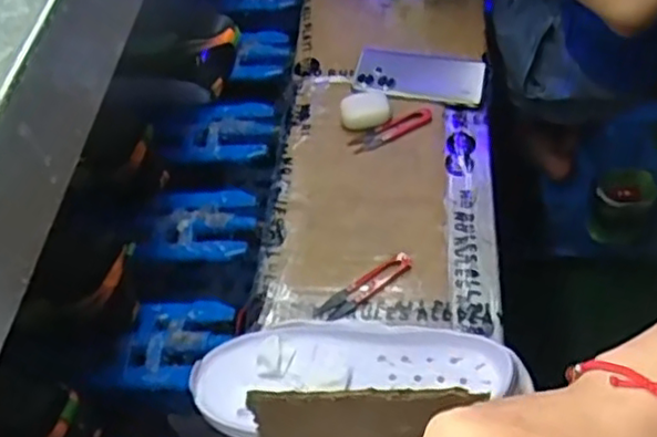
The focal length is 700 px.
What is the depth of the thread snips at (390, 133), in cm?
80.4
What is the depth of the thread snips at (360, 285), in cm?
67.2
